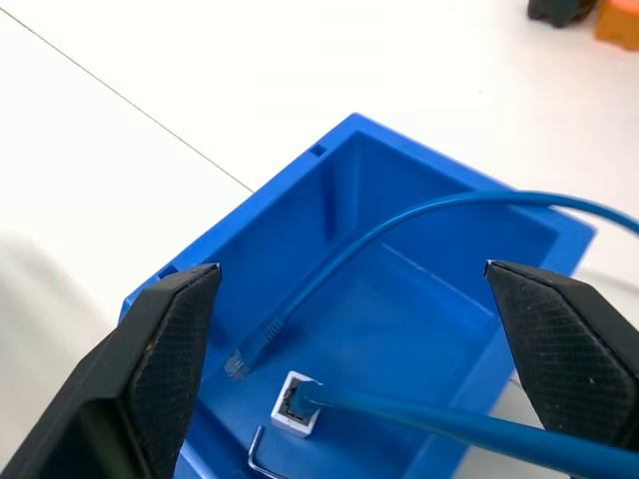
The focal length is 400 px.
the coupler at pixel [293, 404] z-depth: 173mm
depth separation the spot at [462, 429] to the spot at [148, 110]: 294mm
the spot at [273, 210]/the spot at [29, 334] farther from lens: The spot at [29, 334]
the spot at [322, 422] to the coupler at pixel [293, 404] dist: 20mm
